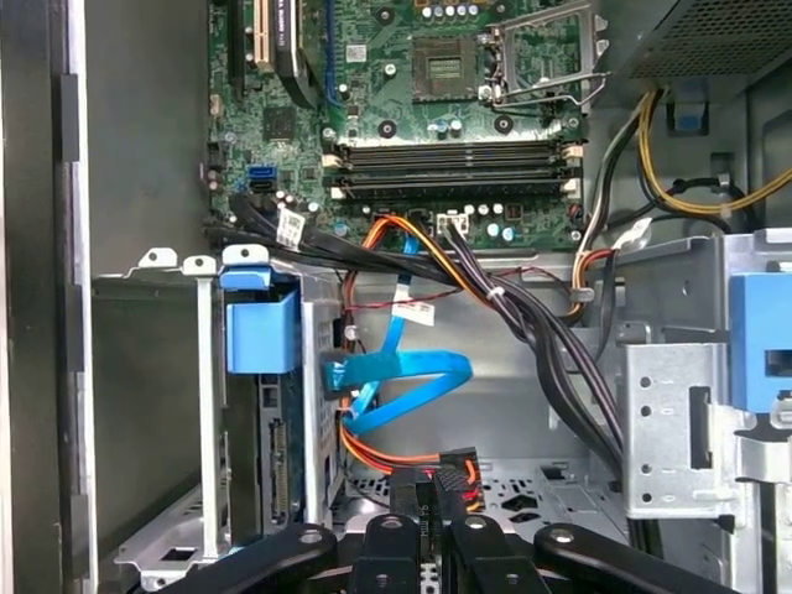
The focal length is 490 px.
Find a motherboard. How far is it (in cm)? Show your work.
Location: (359, 110)
Edges: (210, 124), (583, 124)
Span in the image = 583 - 210 = 373 px
Real span: about 24.3 cm
Distance = focal length * real span / span in the image = 490 * 24.3 / 373 = 31.9 cm
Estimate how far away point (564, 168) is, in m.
0.298
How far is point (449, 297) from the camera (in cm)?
33.4
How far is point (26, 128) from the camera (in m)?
0.170
